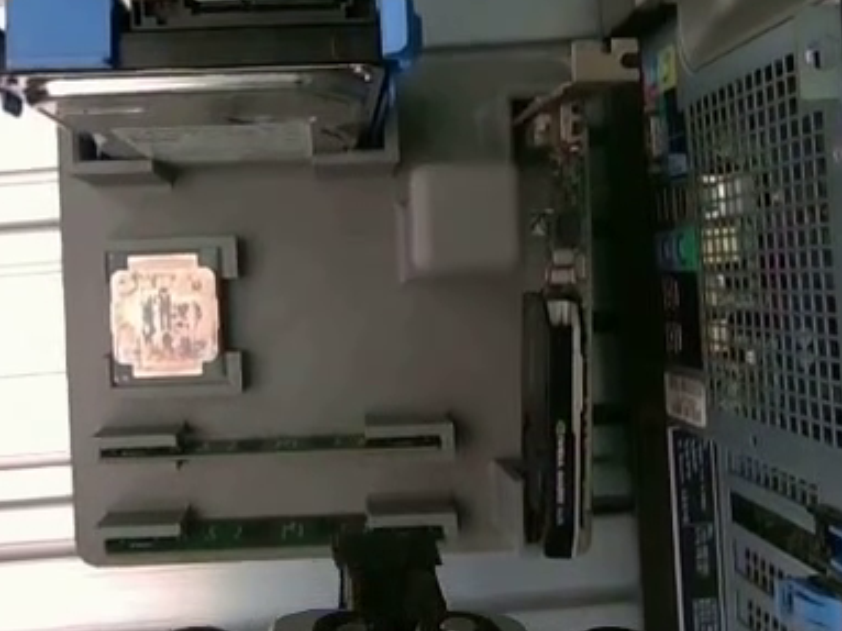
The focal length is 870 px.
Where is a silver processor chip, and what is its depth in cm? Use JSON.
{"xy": [163, 300], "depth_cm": 35.0}
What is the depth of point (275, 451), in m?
0.344
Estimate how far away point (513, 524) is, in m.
0.338
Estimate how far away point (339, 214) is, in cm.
36.3
